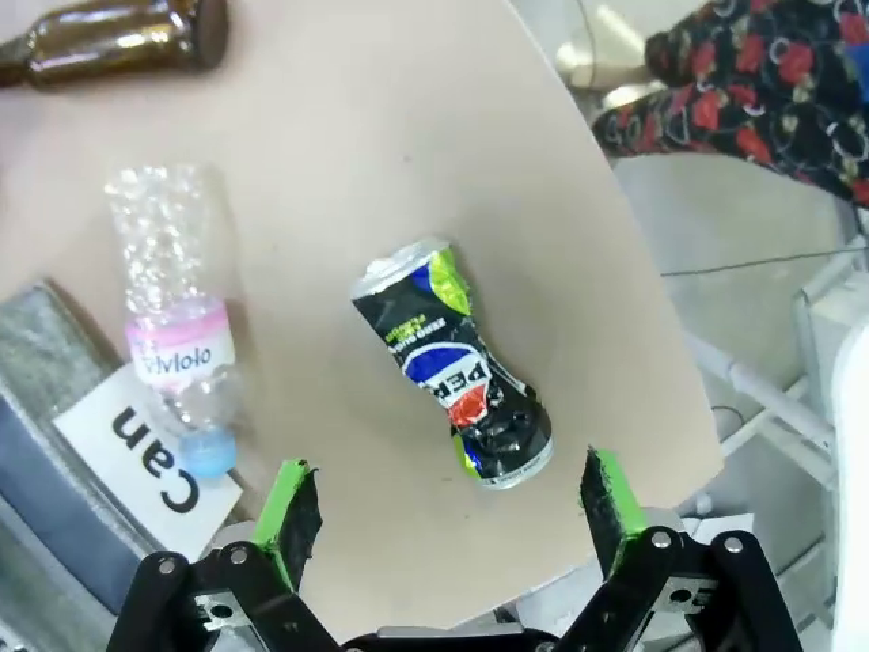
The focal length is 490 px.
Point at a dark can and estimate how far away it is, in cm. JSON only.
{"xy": [412, 295], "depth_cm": 21.7}
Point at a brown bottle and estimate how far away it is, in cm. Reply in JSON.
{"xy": [101, 37], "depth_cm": 17.0}
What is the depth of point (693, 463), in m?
0.319
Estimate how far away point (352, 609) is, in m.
0.332
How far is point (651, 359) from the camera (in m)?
0.291
